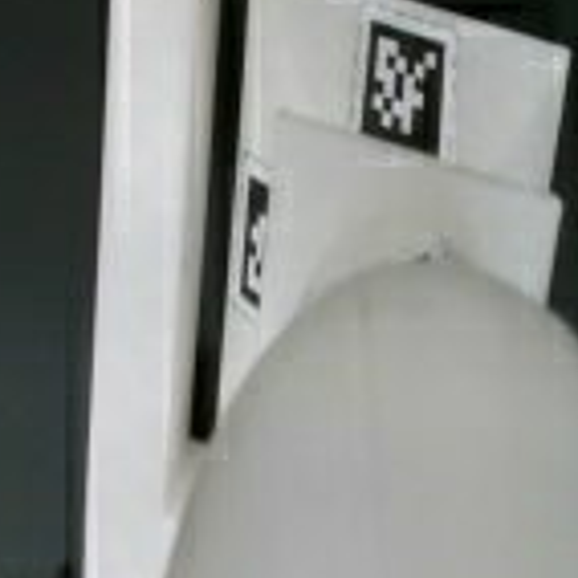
Q1. Could you check which is nearer to the camera, the spot at pixel (331, 87) or the spot at pixel (6, 348)?
A1. The spot at pixel (331, 87)

Q2. From the camera, how far is the spot at pixel (79, 79)?
A2. 19.1 centimetres

Q3. How far is the spot at pixel (506, 303) from where the picture was taken?
A3. 6.1 centimetres

Q4. is the spot at pixel (22, 278) closer than 15 centimetres to the camera
(Y/N)
A4. N

Q5. Could you work out the distance between the spot at pixel (79, 79) and the spot at pixel (506, 303)?
A5. 15.7 centimetres

Q6. is the spot at pixel (278, 6) further away than 23 centimetres from cam
(Y/N)
A6. N

Q7. I'd like the distance from the camera to the spot at pixel (22, 510).
A7. 21.4 centimetres

